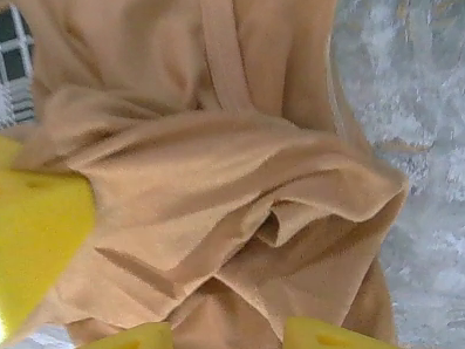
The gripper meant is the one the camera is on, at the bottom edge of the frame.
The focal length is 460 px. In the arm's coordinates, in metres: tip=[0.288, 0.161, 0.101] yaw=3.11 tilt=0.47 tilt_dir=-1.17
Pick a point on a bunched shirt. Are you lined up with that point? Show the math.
Bunched shirt: at (198, 169)
Going straight down, the gripper lands at: (253, 292)
Offset right in the picture: about -0.012 m
Offset up in the picture: about 0.035 m
Picture right, in the arm's axes = (cos(yaw), sin(yaw)) = (cos(3.11), sin(3.11)) = (-1.000, 0.032)
Picture up, in the arm's axes = (-sin(yaw), cos(yaw)) = (-0.032, -1.000)
Move = offset right * picture right + offset up * picture up = -0.012 * (-1.000, 0.032) + 0.035 * (-0.032, -1.000) = (0.011, -0.035) m
Goal = tip + move = (0.288, 0.161) + (0.011, -0.035) = (0.299, 0.126) m
Distance to move = sqrt(0.011^2 + (-0.035)^2) = 0.037 m
Lined up (within 0.02 m)? 0.037 >= 0.02, so no
